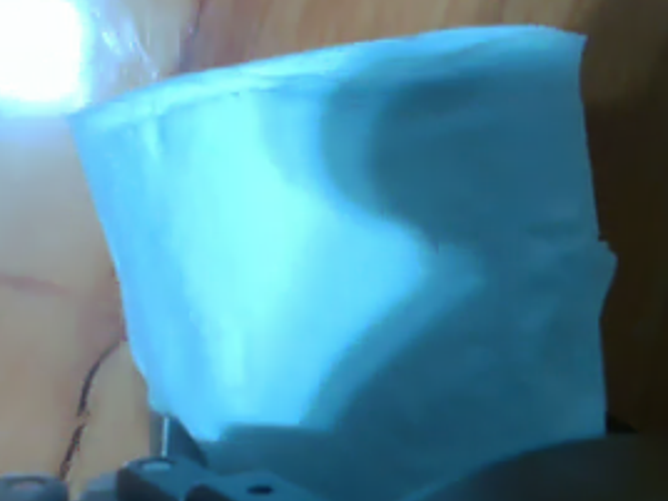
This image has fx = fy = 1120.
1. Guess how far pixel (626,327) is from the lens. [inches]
12.5 inches
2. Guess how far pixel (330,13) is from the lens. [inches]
11.6 inches
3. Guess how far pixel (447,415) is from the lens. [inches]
8.0 inches
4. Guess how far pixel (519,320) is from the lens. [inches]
8.1 inches
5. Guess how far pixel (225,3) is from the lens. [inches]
11.4 inches
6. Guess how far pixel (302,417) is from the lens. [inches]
7.9 inches
